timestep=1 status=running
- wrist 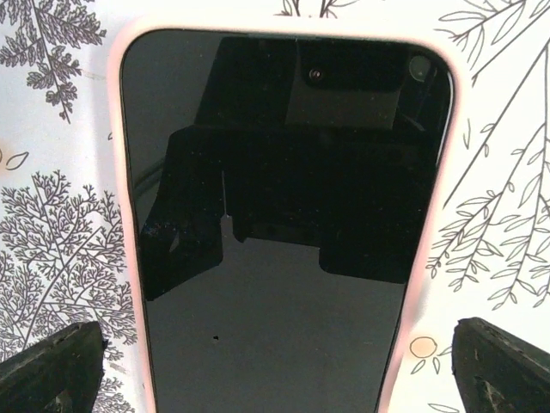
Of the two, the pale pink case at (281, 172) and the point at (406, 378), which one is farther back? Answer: The point at (406, 378).
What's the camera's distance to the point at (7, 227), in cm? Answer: About 11.4 cm.
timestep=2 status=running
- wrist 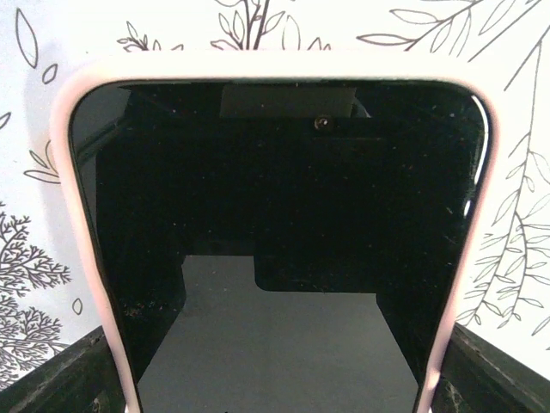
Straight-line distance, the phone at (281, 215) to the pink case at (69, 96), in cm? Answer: About 4.4 cm.
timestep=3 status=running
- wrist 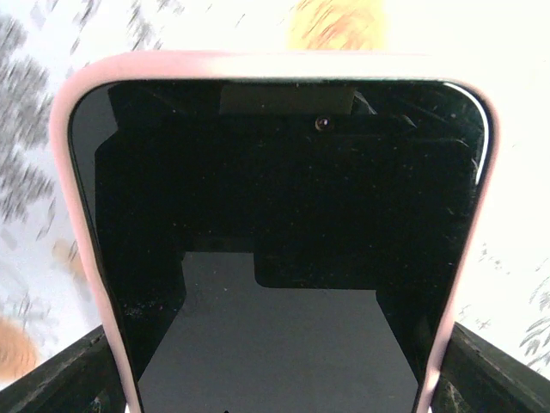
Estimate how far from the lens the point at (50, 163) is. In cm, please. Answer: About 14.7 cm.
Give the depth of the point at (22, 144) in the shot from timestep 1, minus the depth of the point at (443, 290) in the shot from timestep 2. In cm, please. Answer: 2.3 cm.
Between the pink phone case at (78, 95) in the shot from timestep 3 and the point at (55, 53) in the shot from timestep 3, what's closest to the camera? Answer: The pink phone case at (78, 95) in the shot from timestep 3.
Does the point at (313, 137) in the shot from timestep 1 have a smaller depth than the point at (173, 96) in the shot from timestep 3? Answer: Nope.
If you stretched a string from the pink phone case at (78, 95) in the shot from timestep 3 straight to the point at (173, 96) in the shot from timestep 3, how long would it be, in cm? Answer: About 1.6 cm.
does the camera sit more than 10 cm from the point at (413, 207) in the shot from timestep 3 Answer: Nope.
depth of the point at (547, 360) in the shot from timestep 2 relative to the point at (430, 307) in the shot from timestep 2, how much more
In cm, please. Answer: About 2.1 cm.
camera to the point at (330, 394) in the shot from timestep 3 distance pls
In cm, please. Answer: About 9.1 cm.
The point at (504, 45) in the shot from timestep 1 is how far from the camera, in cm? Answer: About 7.8 cm.
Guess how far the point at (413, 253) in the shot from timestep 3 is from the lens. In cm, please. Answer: About 7.2 cm.
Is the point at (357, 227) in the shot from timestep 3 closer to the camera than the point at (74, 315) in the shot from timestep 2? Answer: Yep.
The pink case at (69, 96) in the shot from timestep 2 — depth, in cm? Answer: About 6.4 cm.
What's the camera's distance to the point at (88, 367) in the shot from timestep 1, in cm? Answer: About 8.8 cm.
